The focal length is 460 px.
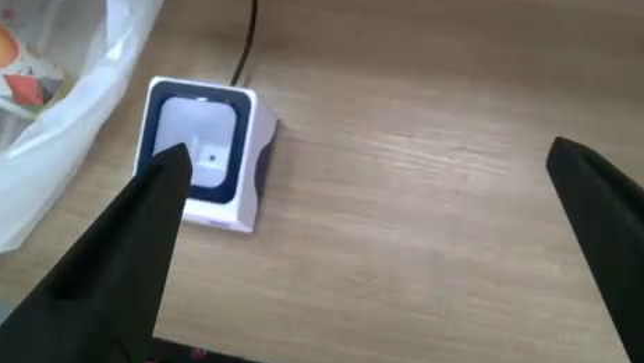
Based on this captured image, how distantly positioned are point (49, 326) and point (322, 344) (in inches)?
12.13

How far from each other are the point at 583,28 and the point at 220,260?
0.376m

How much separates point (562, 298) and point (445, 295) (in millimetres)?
90

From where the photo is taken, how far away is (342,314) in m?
0.362

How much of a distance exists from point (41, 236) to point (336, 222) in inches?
10.28

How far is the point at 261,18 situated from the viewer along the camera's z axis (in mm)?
432

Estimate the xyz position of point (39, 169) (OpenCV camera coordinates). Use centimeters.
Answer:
(-24.3, -1.0, 39.5)

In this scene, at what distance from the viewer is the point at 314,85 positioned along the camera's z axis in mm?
410

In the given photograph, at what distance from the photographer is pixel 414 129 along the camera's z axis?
391 millimetres

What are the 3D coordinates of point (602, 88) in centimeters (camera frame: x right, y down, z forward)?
(24.2, -8.0, 38.3)

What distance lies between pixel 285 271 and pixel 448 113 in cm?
19.3

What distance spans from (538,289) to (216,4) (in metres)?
0.382

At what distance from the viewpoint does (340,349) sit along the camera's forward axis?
14.03 inches

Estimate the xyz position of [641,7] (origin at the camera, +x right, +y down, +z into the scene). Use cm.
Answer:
(28.6, -15.5, 39.6)

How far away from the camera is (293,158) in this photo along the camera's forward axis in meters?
0.396

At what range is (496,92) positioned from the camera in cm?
39.2

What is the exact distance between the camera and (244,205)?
14.05 inches

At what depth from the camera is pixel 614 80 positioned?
0.384 m
